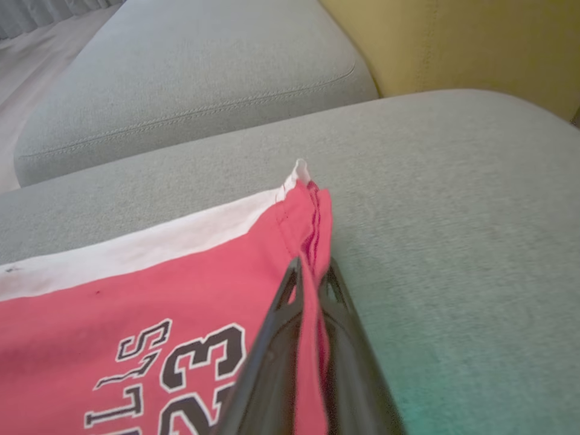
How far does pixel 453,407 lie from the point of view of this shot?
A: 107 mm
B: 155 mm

A

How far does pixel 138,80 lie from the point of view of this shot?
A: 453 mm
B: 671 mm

A

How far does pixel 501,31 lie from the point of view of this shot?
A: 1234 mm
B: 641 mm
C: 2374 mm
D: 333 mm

D

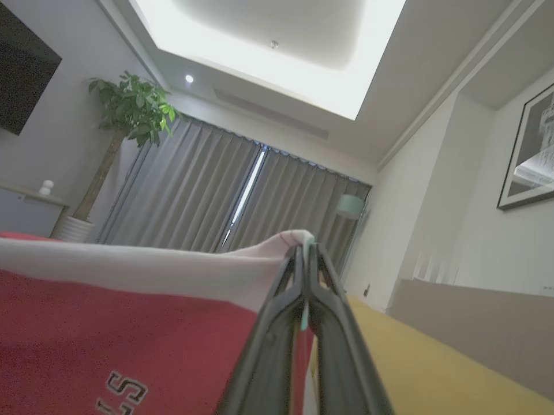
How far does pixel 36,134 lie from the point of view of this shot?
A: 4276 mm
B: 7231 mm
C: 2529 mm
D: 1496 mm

C

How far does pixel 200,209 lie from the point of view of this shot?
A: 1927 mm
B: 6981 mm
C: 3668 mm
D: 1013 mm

C

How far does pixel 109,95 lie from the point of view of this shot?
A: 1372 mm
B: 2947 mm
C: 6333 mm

B

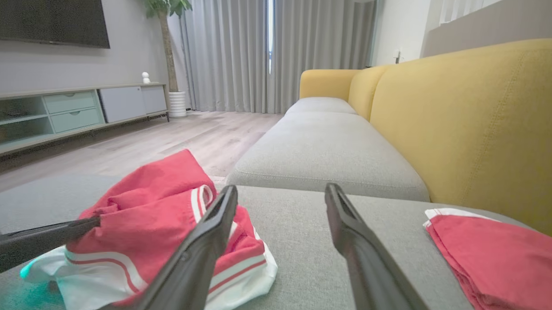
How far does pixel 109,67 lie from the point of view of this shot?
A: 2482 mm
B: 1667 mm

A

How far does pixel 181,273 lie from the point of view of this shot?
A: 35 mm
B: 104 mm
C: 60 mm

C

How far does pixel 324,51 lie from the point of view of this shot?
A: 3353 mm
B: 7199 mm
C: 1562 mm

A

